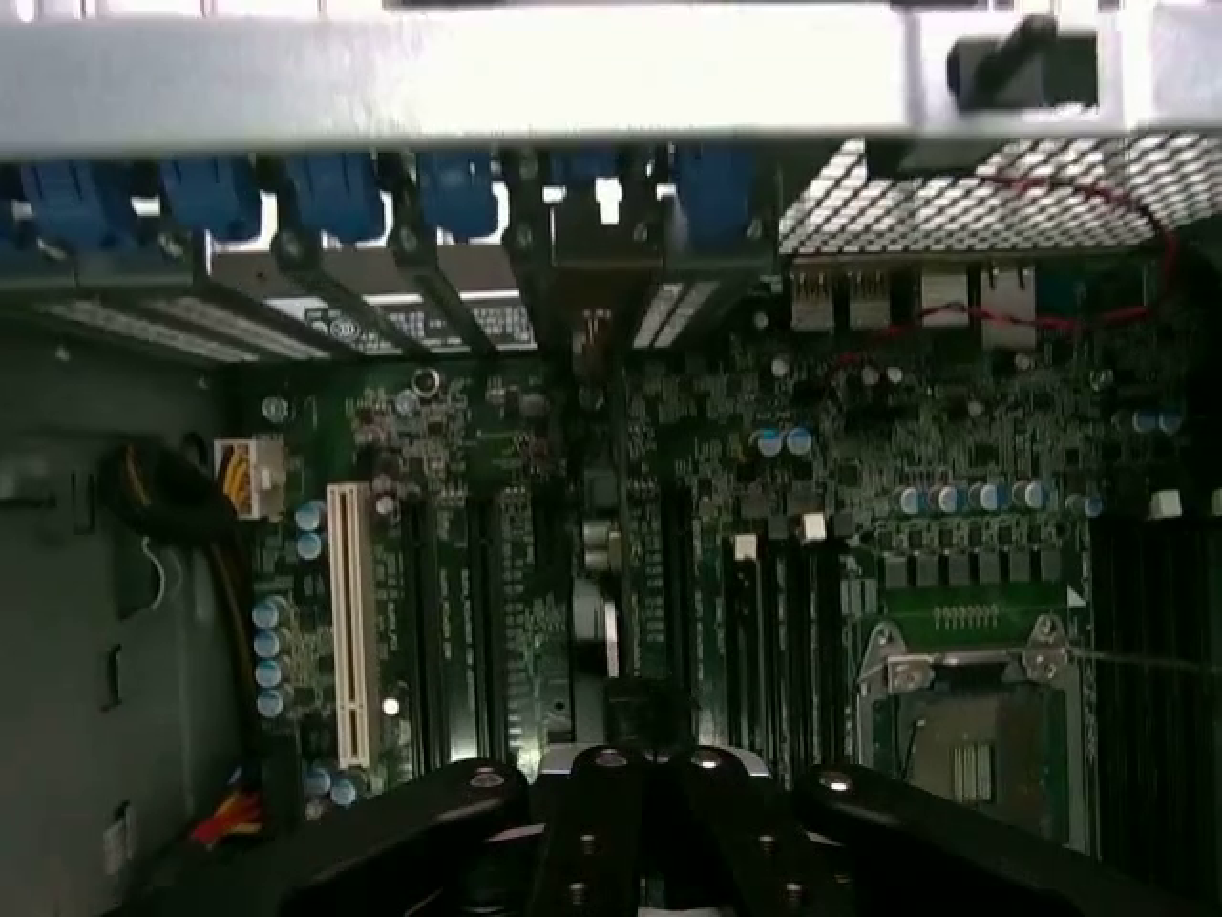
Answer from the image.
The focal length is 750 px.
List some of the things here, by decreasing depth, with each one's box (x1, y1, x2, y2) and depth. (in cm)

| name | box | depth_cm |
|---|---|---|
| black memory slot | [785, 539, 819, 778] | 24.3 |
| black memory slot | [661, 481, 697, 699] | 24.2 |
| black memory slot | [466, 497, 510, 762] | 24.0 |
| black memory slot | [401, 501, 451, 774] | 23.8 |
| blue capacitor | [785, 426, 813, 457] | 23.4 |
| blue capacitor | [754, 428, 785, 458] | 23.4 |
| blue capacitor | [294, 501, 327, 531] | 23.2 |
| blue capacitor | [296, 531, 323, 562] | 23.1 |
| blue capacitor | [252, 630, 283, 659] | 23.0 |
| blue capacitor | [254, 659, 283, 688] | 23.0 |
| blue capacitor | [256, 690, 284, 718] | 22.9 |
| beige expansion slot | [327, 483, 380, 768] | 22.8 |
| blue plastic clip | [552, 147, 619, 185] | 12.5 |
| blue plastic clip | [676, 145, 754, 248] | 12.0 |
| blue plastic clip | [416, 153, 498, 241] | 12.0 |
| blue plastic clip | [158, 157, 262, 243] | 11.9 |
| blue plastic clip | [286, 153, 386, 245] | 11.8 |
| blue plastic clip | [19, 160, 137, 252] | 11.7 |
| black plastic latch | [947, 15, 1098, 111] | 9.5 |

